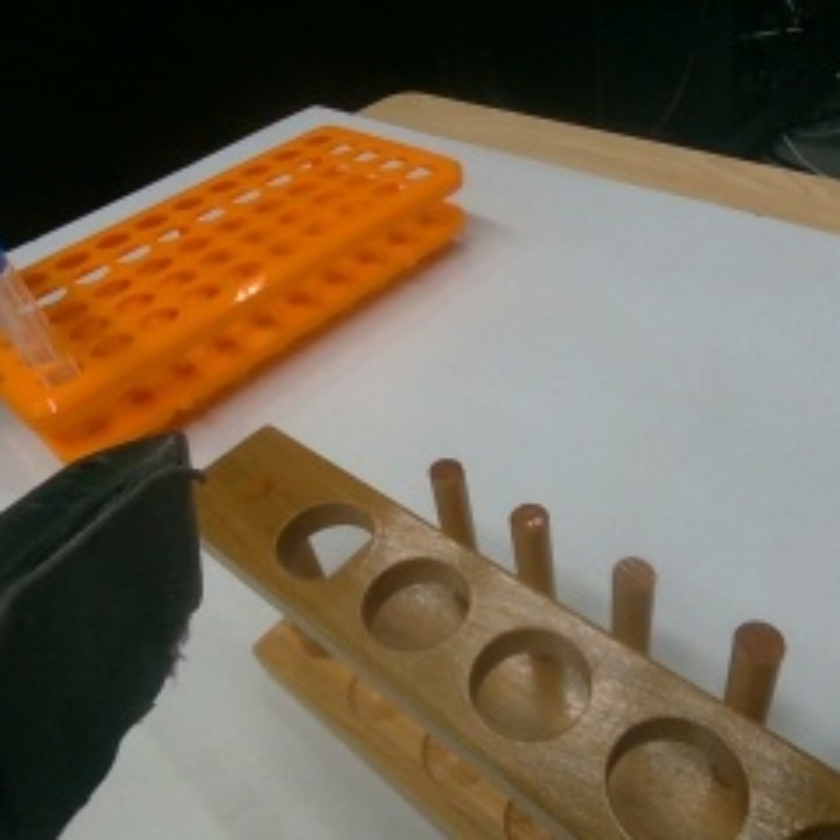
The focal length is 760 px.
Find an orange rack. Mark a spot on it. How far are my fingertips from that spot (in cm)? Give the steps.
Where the fingertips would meet: at (549, 463), depth ≈ 11.2 cm
Orange rack: at (194, 288), depth ≈ 34.5 cm
Ahead = object depth − fingertip depth = 34.5 − 11.2 = 23.3 cm
Right of the fingertips ≈ -14.2 cm
Down from the fingertips ≈ -6.6 cm
Total distance = √(ahead² + right² + down²) = √(23.3² + (-14.2)² + (-6.6)²) = 28.1 cm
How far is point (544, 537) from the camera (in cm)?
18.9
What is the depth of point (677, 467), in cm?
29.1
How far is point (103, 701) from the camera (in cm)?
6.9
